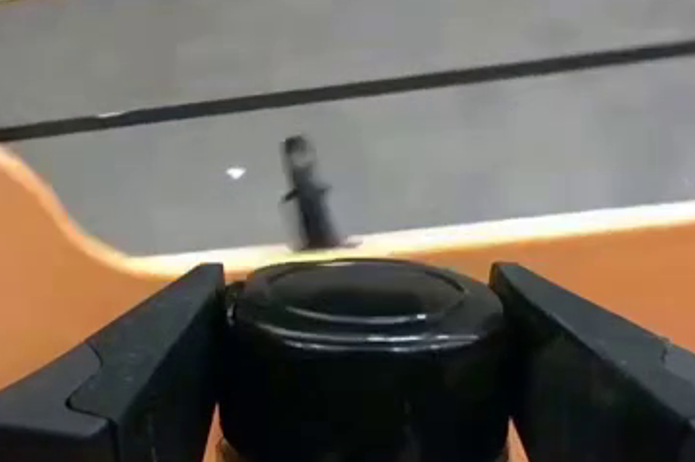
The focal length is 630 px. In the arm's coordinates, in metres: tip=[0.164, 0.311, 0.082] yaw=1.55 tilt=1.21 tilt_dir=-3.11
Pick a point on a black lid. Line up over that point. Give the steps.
Black lid: pixel (245, 360)
Spot straight below the gripper: (363, 296)
Offset right in the image ≈ -0.017 m
Offset up in the image ≈ -0.018 m
Image right, in the arm's axes = (cos(yaw), sin(yaw)) = (cos(1.55), sin(1.55)) = (0.021, 1.000)
Image up, in the arm's axes = (-sin(yaw), cos(yaw)) = (-1.000, 0.021)
Move = offset right × image right + offset up × image up = -0.017 × (0.021, 1.000) + (-0.018) × (-1.000, 0.021) = (0.018, -0.017) m
Goal = tip + move = (0.164, 0.311) + (0.018, -0.017) = (0.182, 0.294) m
Distance to move = √(0.018² + (-0.017)²) = 0.025 m
Already lined up (within 0.02 m)? 0.025 ≥ 0.02, so no
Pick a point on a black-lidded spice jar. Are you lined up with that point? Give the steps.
Black-lidded spice jar: pixel (356, 385)
Spot straight below the gripper: (363, 296)
Offset right in the image ≈ -0.002 m
Offset up in the image ≈ -0.024 m
Image right, in the arm's axes = (cos(yaw), sin(yaw)) = (cos(1.55), sin(1.55)) = (0.021, 1.000)
Image up, in the arm's axes = (-sin(yaw), cos(yaw)) = (-1.000, 0.021)
Move = offset right × image right + offset up × image up = -0.002 × (0.021, 1.000) + (-0.024) × (-1.000, 0.021) = (0.024, -0.003) m
Goal = tip + move = (0.164, 0.311) + (0.024, -0.003) = (0.188, 0.308) m
Distance to move = √(0.024² + (-0.003)²) = 0.024 m
Lined up (within 0.02 m)? 0.024 ≥ 0.02, so no
